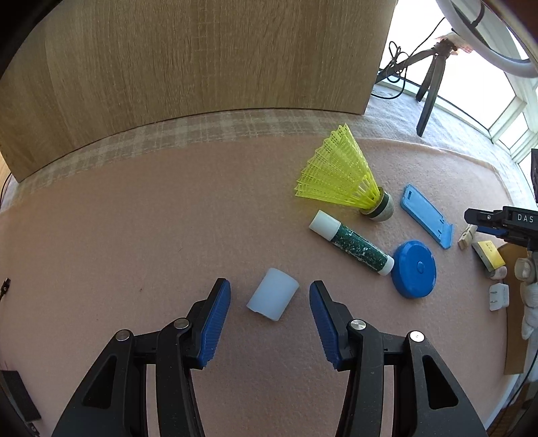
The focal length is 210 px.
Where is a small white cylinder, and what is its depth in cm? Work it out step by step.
Location: (277, 288)
Edges: (261, 314), (286, 274)
Size in pixels = √((286 - 261)² + (314 - 274)²) = 47 px
True size ≈ 2.8 cm
Depth = focal length · true size / size in pixels = 210 · 2.8 / 47 = 12.5 cm
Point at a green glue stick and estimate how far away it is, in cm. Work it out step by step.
Location: (323, 225)
Edges: (346, 252), (358, 234)
Size in pixels = √((358 - 346)² + (252 - 234)²) = 22 px
True size ≈ 1.5 cm
Depth = focal length · true size / size in pixels = 210 · 1.5 / 22 = 14.3 cm
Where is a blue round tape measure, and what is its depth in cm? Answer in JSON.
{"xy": [413, 273], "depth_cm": 13.2}
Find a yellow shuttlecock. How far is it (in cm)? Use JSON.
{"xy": [337, 175], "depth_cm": 12.3}
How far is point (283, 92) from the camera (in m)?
0.191
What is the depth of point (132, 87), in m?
0.136
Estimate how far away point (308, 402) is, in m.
0.101
